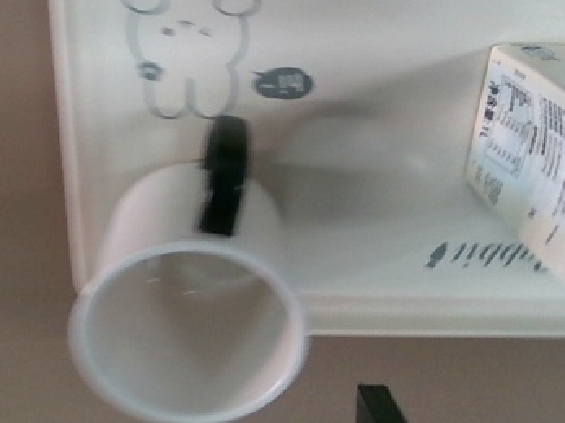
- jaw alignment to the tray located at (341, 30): Right: 2.7 inches / up: 4.4 inches.
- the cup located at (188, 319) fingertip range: 6.8 inches.
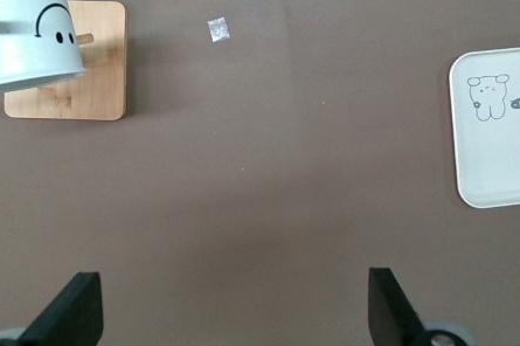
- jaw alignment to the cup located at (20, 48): Left: 6.9 inches / up: 3.6 inches.
